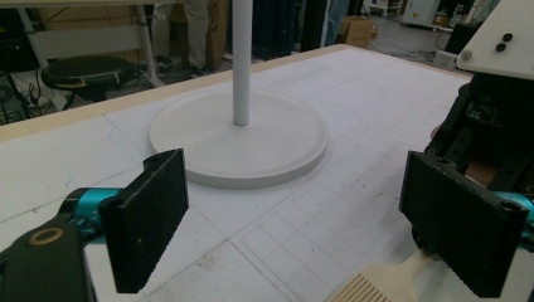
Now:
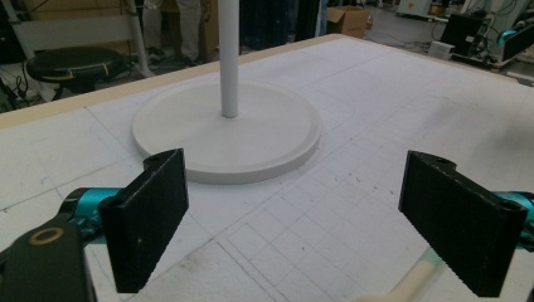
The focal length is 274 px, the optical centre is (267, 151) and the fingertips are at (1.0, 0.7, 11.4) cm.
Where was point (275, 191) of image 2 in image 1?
[285, 196]
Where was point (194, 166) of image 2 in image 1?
[208, 172]
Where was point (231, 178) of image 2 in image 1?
[243, 183]
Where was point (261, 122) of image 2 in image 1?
[271, 130]
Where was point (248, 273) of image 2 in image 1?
[261, 272]
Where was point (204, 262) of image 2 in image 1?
[220, 261]
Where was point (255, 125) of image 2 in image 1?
[265, 133]
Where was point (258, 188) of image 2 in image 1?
[269, 192]
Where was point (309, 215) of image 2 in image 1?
[317, 219]
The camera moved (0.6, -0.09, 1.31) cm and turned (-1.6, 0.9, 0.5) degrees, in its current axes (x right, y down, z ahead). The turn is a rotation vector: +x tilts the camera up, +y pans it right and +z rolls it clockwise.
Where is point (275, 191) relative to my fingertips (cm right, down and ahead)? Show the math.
Same point in image 1: (285, 196)
Lens distortion: small
Without the rotation = (285, 196) rotated by (1.6, -0.9, -0.5) degrees = (281, 188)
Parallax in x = 281 - 275 = 6 px, too small to triangulate
Estimated depth ≈ 23.4 cm
Right of the camera = (x - centre x) × depth / focal length = (275 - 267) × 23.4 / 274 = 0.7 cm
Down from the camera = (y - centre y) × depth / focal length = (191 - 151) × 23.4 / 274 = 3.4 cm
Offset = (right, down, depth) - fingertips = (0.7, 3.4, 23.4) - (1.0, 0.7, 11.4) = (-0.3, 2.7, 12.0) cm
Between the fingers? no
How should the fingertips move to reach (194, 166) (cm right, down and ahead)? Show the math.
Same point in image 1: (208, 172)
Lens distortion: small
Without the rotation = (208, 172) rotated by (1.6, -0.9, -0.5) degrees = (204, 165)
Parallax in x = 204 - 194 = 10 px
Pixels from centre = 204 - 267 = -63 px
Depth = (focal length × move right - pixels from centre × move ahead) / parallax = (274 × 0.6 - (-63) × 1.31) / 10 = (164.4 - (-82.53)) / 10 = 246.93 / 10 = 24.7 cm
Right of the camera = (x - centre x) × depth / focal length = (194 - 267) × 24.7 / 274 = -6.6 cm
Down from the camera = (y - centre y) × depth / focal length = (166 - 151) × 24.7 / 274 = 1.4 cm
Offset = (right, down, depth) - fingertips = (-6.6, 1.4, 24.7) - (1.0, 0.7, 11.4) = (-7.6, 0.7, 13.3) cm
Between the fingers? no
